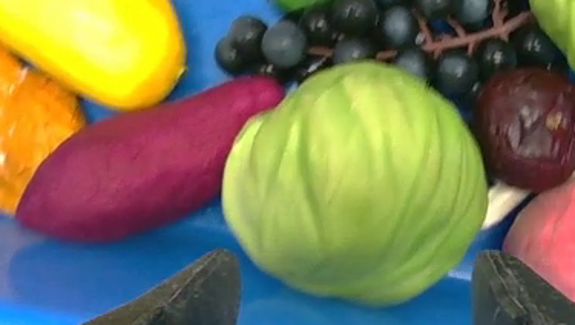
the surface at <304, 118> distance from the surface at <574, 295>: 0.122m
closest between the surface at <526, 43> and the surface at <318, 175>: The surface at <318, 175>
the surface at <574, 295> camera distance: 0.239m
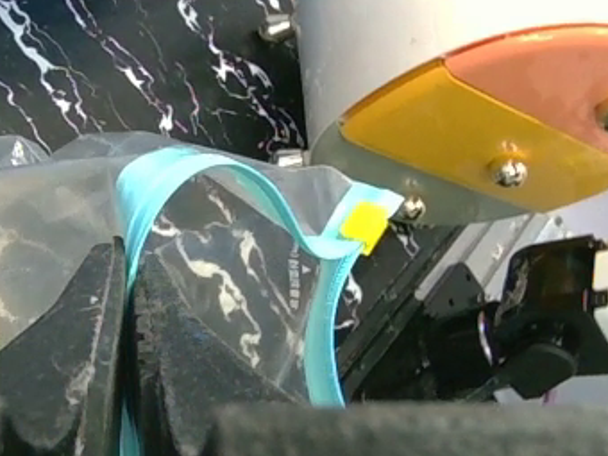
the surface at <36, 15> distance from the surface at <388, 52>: 0.223m
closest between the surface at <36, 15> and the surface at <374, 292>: The surface at <36, 15>
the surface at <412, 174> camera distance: 0.552m
